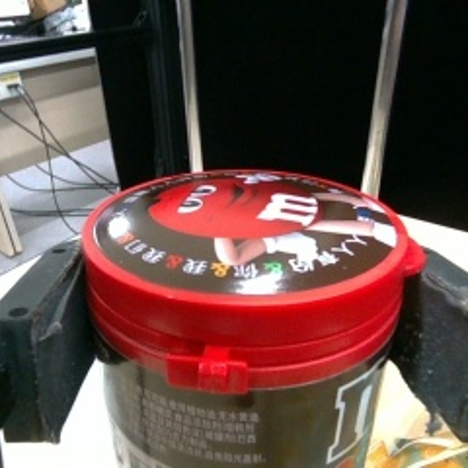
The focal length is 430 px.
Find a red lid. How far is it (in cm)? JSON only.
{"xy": [250, 264], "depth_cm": 7.2}
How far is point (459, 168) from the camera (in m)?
0.906
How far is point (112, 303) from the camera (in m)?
0.073
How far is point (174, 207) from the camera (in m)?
0.092
